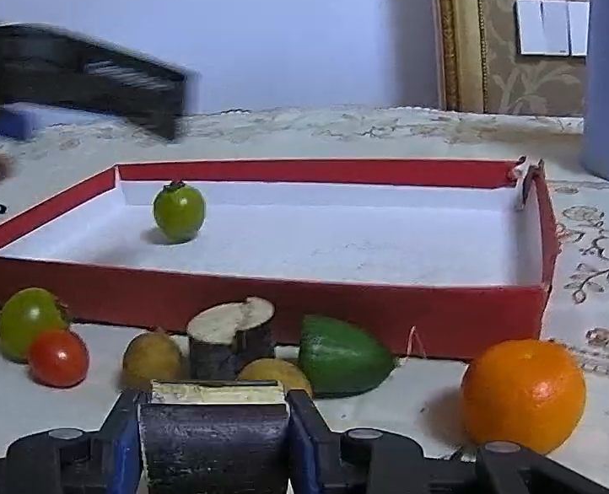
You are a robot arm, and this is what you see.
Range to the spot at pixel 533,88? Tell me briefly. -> Approximately 97.2 cm.
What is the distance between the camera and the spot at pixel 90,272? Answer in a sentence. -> That's 29.5 cm.
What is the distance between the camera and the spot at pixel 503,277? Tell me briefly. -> Around 32.5 cm.
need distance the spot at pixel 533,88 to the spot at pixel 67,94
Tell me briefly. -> roughly 91.5 cm
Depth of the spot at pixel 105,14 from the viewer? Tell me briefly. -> Looks like 110.8 cm.
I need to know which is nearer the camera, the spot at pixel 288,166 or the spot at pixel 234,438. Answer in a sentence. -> That's the spot at pixel 234,438.
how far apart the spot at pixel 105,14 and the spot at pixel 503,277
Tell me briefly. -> Somewhere around 102.8 cm.
